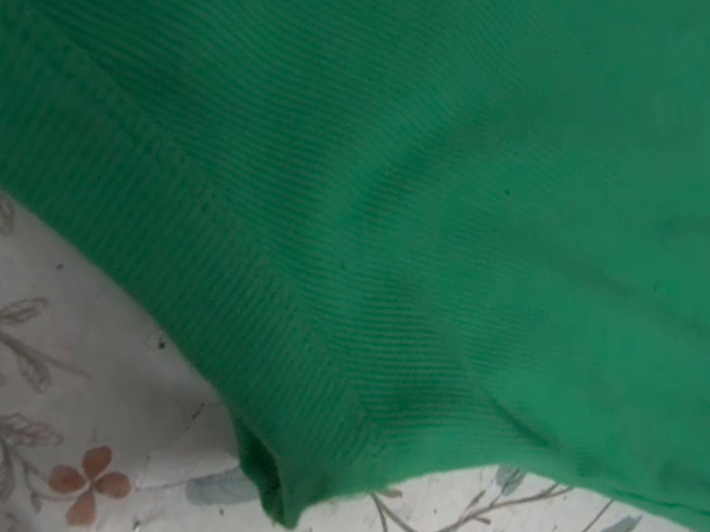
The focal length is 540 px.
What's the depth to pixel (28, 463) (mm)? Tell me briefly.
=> From the lens, pixel (28, 463) is about 84 mm away.
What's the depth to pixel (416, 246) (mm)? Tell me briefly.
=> From the lens, pixel (416, 246) is about 128 mm away.
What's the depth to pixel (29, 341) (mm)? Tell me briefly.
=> From the lens, pixel (29, 341) is about 82 mm away.
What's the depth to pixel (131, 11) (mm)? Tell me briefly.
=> From the lens, pixel (131, 11) is about 84 mm away.
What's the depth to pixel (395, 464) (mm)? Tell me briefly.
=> From the lens, pixel (395, 464) is about 124 mm away.
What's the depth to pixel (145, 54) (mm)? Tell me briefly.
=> From the lens, pixel (145, 54) is about 86 mm away.
